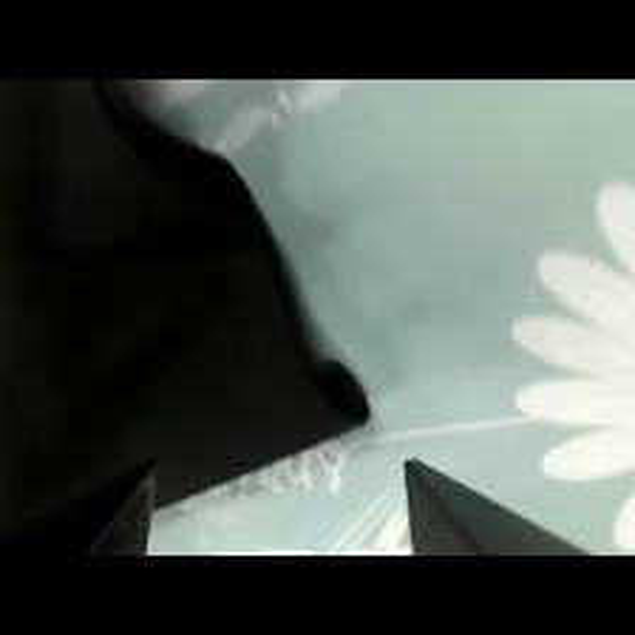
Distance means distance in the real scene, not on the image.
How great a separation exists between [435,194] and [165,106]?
0.107 metres

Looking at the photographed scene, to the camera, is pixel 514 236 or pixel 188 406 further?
pixel 188 406

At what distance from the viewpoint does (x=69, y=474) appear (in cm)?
30.8

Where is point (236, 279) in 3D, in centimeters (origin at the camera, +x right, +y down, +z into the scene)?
(-1.4, -2.7, 23.6)

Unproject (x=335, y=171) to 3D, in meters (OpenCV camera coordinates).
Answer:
(0.019, -0.058, 0.206)

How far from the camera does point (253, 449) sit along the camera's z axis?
0.253m

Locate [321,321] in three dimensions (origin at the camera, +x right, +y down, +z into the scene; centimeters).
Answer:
(1.6, -1.1, 23.0)

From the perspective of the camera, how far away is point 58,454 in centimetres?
30.8

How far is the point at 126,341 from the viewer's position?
26.9cm

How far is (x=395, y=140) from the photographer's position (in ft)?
0.630

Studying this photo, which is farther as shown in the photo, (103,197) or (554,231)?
(103,197)

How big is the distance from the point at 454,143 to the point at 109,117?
134 millimetres

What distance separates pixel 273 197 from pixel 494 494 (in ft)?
0.408

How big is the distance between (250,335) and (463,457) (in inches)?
3.37

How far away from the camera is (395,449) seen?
22.9 centimetres

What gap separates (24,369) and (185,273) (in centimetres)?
10.7

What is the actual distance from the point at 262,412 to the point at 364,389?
0.041 meters

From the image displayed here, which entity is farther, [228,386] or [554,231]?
[228,386]

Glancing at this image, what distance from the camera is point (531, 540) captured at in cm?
13.8

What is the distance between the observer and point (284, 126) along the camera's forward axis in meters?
0.211

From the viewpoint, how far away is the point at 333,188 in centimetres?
20.9
